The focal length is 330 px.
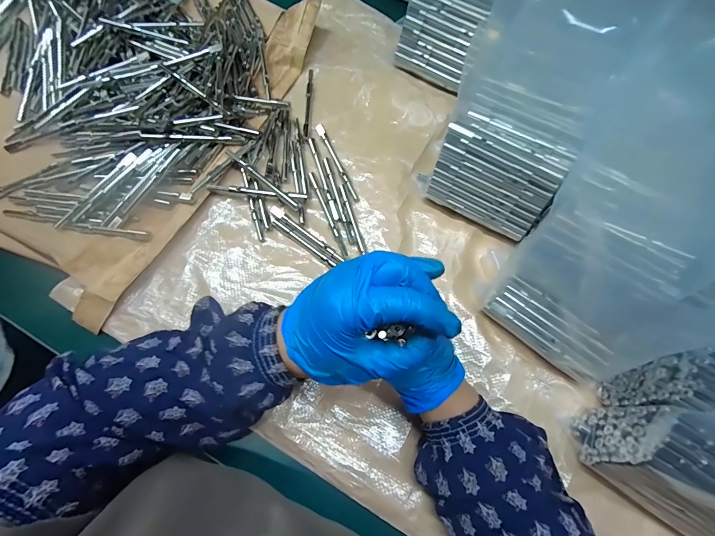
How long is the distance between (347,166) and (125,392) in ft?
1.005

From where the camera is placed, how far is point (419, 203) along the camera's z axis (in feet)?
1.281

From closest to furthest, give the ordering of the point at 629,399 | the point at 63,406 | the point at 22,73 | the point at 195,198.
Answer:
the point at 63,406
the point at 629,399
the point at 195,198
the point at 22,73

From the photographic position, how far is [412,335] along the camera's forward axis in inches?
8.47

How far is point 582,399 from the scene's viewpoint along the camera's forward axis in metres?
0.323

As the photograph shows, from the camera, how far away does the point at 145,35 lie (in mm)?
435

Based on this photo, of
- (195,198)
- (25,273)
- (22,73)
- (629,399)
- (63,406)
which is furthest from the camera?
(25,273)

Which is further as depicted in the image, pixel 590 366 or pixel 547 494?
pixel 590 366

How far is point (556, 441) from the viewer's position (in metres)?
0.309

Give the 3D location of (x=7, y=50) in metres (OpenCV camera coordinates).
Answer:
(-0.470, -0.293, 0.449)

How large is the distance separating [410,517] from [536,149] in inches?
13.66

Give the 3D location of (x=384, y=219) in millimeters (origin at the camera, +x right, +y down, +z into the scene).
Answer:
(31, -55, 374)

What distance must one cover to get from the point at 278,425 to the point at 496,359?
218 mm

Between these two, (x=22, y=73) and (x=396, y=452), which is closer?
(x=396, y=452)

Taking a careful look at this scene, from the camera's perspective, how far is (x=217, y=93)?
15.47 inches

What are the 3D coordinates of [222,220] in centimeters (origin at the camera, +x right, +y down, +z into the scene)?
(-15.4, -5.5, 38.0)

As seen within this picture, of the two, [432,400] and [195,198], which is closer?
[432,400]

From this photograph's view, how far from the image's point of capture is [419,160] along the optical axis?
1.324ft

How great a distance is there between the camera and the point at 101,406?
235 millimetres

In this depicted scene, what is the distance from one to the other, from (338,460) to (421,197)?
287 millimetres

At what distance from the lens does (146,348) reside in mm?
256

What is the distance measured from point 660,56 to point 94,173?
59.4 centimetres

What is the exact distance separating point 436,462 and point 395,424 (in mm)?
53
